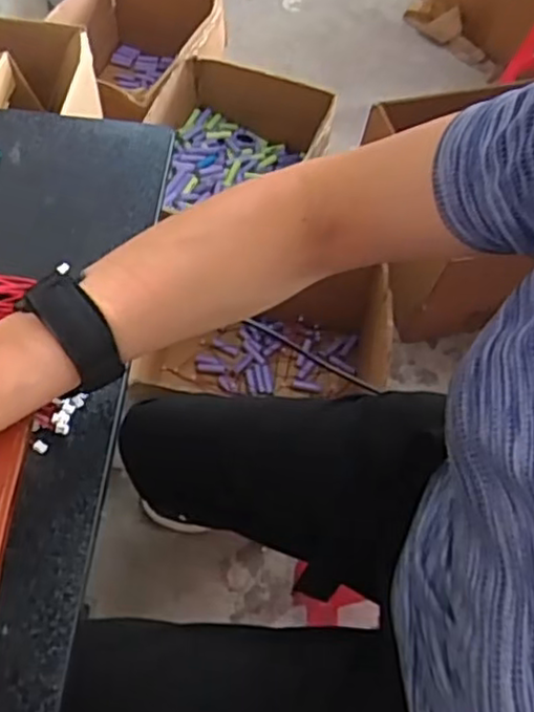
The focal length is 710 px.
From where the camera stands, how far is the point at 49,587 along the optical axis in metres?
0.422

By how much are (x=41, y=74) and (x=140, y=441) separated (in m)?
0.700

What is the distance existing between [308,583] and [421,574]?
0.220m

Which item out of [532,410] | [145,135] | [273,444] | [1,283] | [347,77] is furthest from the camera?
[347,77]

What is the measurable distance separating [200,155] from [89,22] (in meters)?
0.514

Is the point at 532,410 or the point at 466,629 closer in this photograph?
the point at 532,410

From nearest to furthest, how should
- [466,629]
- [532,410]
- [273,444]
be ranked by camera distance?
[532,410] → [466,629] → [273,444]

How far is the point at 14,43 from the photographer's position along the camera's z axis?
1.052 m

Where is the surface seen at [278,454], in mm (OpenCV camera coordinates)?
(8, 87, 686)

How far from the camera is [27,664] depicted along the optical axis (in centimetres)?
40.7

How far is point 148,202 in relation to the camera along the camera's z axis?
54.8 cm

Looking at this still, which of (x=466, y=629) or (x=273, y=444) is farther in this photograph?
(x=273, y=444)

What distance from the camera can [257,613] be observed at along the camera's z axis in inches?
46.78

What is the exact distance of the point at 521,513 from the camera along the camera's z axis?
280 mm

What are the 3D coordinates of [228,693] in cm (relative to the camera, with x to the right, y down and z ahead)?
(-3.2, 25.0, 58.1)

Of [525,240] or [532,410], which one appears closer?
[532,410]

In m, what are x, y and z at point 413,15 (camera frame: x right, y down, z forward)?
(0.389, -0.905, 1.818)

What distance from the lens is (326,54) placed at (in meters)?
1.822

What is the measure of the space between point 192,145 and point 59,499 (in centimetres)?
110.5

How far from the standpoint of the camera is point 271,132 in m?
1.442

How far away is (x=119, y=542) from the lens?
1.199 m

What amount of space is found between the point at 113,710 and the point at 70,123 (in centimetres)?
45.8

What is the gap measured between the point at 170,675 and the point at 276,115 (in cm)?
107.4
